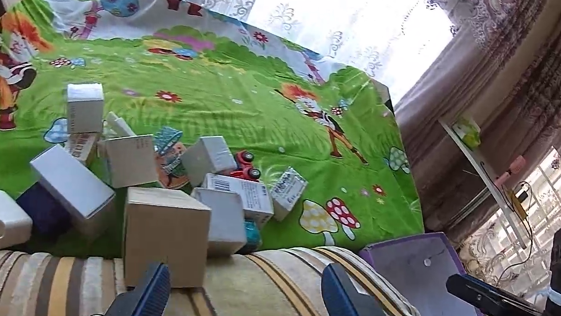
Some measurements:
Is a small rightward camera yaw a good way to centre the white plastic tray-like holder located at (1,218)?
Answer: No
To get the plain white box located at (83,97) more centred, should the arm rotate the camera a bit right?
Answer: No
